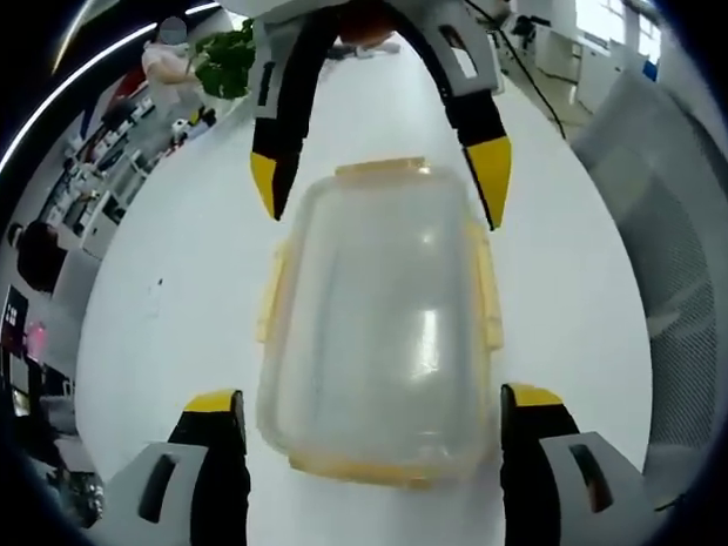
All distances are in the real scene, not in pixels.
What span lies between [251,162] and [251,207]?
0.180m

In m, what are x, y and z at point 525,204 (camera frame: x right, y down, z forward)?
(0.155, -0.066, 0.198)

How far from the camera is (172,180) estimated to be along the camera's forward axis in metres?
0.471

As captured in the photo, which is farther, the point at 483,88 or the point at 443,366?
the point at 443,366

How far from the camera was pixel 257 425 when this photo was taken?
164 millimetres

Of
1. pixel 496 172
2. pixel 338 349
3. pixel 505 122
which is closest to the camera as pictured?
pixel 496 172

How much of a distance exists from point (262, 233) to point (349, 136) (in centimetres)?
17.8

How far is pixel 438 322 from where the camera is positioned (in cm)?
18.9

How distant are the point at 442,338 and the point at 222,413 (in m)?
0.158

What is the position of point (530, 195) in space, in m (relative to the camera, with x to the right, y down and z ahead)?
(0.165, -0.078, 0.201)

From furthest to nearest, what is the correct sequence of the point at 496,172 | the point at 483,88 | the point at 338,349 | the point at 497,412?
the point at 338,349 → the point at 497,412 → the point at 496,172 → the point at 483,88

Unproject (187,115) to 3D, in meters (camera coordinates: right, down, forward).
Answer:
(-0.668, -0.590, 0.615)

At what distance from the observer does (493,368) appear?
14.8 cm

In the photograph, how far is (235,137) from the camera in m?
0.442

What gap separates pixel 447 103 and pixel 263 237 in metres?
0.226

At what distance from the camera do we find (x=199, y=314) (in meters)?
0.233

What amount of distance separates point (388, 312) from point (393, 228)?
0.082 meters

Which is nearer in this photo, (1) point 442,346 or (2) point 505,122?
(1) point 442,346

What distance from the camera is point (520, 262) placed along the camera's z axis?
175mm

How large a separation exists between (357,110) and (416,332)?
355 mm

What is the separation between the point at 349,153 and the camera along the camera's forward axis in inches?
11.43

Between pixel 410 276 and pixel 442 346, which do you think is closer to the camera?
pixel 442 346

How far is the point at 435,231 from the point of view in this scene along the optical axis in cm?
22.4
